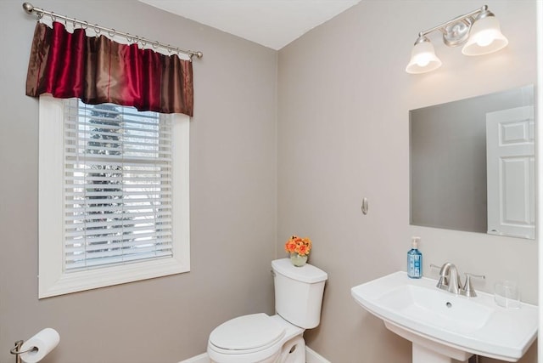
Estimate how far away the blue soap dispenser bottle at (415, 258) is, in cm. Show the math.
Opposite edges: (414, 237), (414, 278)
Real size ≈ 21.7 cm
Apparent size = 278 - 237 = 41 px
Focal length ≈ 280 px
Distance from the camera = focal length × real size / apparent size = 280 × 21.7 / 41 = 148.2 cm
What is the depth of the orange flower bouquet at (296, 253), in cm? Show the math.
Opposite edges: (298, 236), (298, 266)
Real size ≈ 22.7 cm
Apparent size = 266 - 236 = 30 px
Distance from the camera = focal length × real size / apparent size = 280 × 22.7 / 30 = 211.9 cm
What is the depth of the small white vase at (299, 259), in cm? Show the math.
Opposite edges: (289, 258), (307, 258)
Real size ≈ 13.3 cm
Apparent size = 307 - 289 = 18 px
Distance from the camera = focal length × real size / apparent size = 280 × 13.3 / 18 = 206.9 cm
